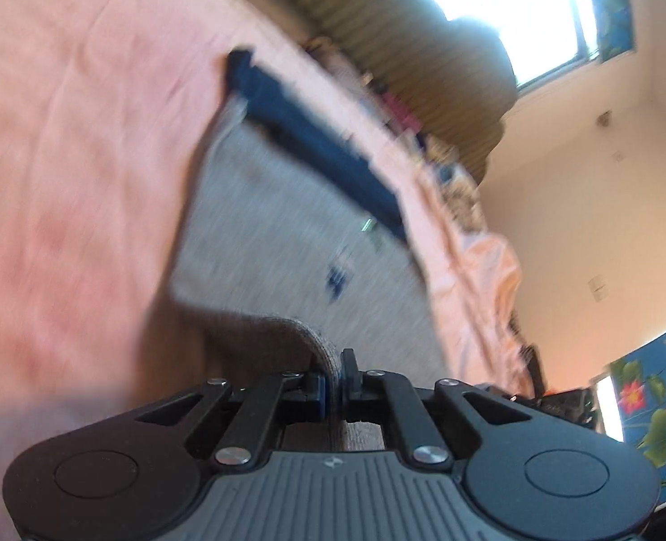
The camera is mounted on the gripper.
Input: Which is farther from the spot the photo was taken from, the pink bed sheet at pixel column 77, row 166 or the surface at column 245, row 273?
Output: The surface at column 245, row 273 is deeper.
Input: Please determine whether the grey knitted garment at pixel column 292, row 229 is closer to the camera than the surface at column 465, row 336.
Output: yes
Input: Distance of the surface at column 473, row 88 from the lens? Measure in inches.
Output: Estimated at 63.4 inches.
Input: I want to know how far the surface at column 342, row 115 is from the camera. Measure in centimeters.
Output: About 64.3 centimeters from the camera.
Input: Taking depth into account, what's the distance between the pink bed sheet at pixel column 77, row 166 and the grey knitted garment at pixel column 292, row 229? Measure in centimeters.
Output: Around 19.7 centimeters.
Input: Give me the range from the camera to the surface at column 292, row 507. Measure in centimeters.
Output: It's roughly 4.5 centimeters from the lens.
